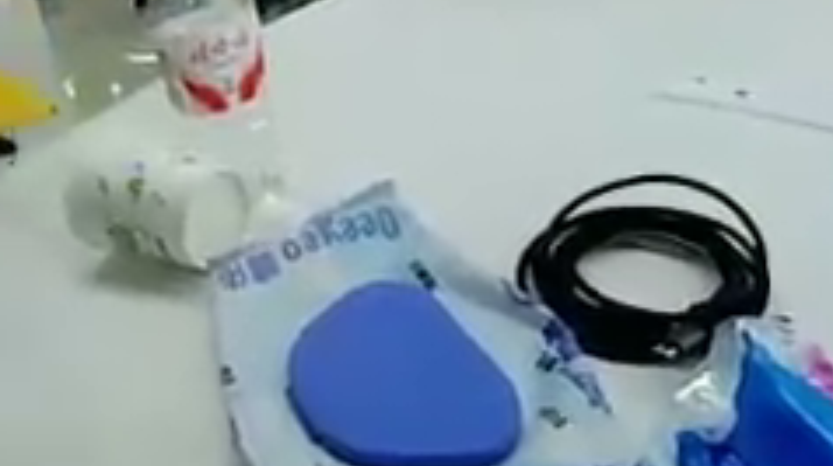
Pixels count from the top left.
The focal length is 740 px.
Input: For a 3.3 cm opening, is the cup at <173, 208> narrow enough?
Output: No.
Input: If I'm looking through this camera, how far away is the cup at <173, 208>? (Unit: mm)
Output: 345 mm.
